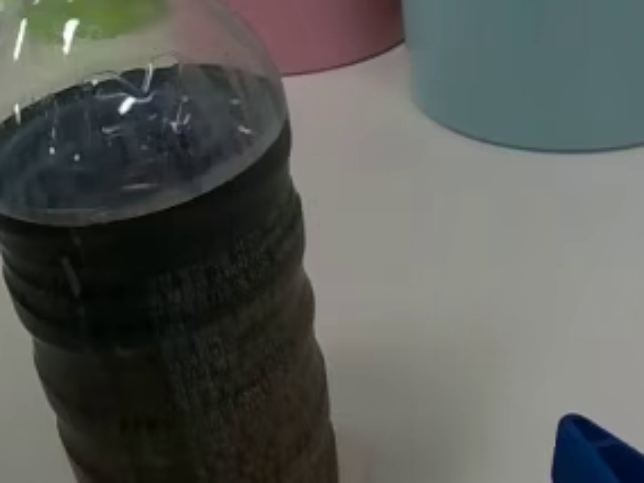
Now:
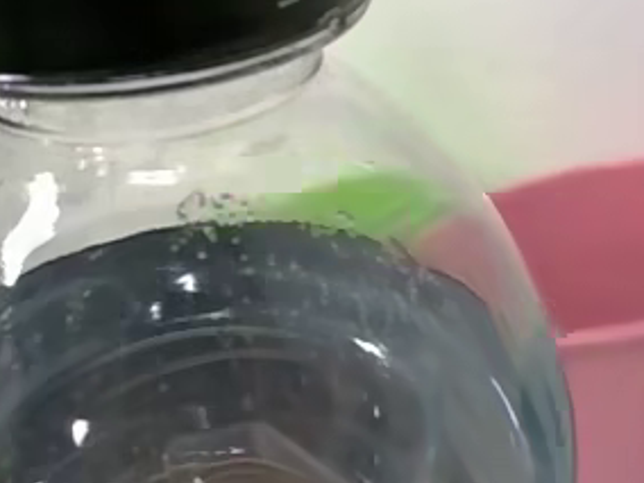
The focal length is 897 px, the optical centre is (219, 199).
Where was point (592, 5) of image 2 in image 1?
out of view
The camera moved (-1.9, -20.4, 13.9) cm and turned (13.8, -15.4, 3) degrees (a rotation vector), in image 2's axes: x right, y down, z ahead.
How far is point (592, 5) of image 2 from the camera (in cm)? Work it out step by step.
Same point in image 1: out of view, so can't triangulate
Depth ≈ 40.5 cm
